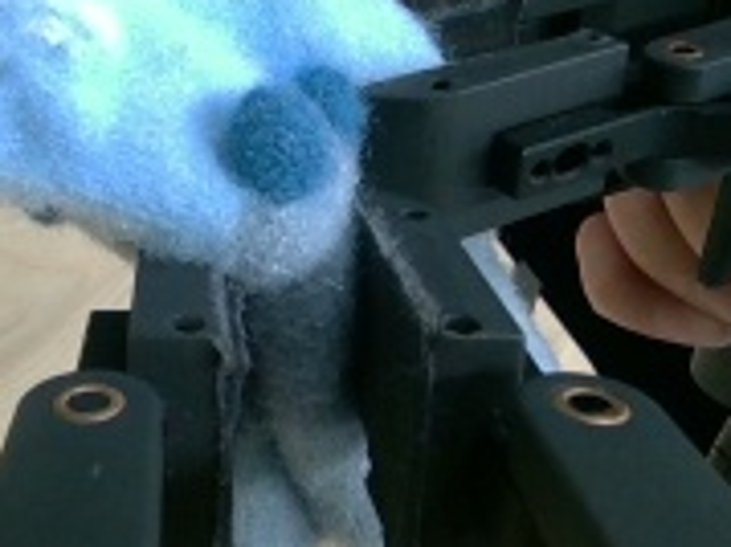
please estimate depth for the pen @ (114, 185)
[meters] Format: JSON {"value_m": null}
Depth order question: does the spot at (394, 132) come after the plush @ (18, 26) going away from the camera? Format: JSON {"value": true}
